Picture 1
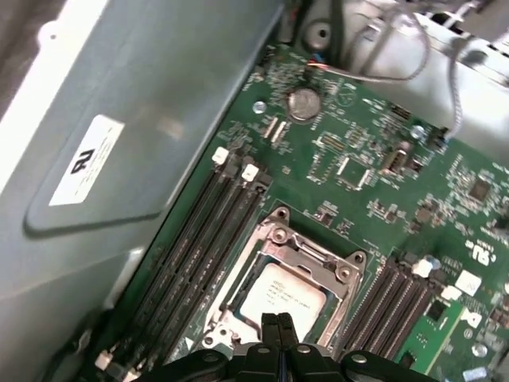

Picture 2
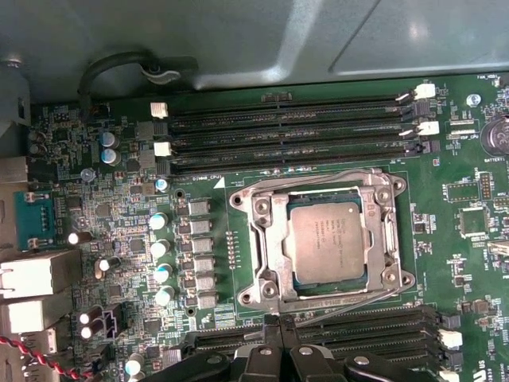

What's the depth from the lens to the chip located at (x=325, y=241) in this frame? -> I'd say 17 cm.
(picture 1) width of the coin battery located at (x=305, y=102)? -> I'd put it at 2 cm.
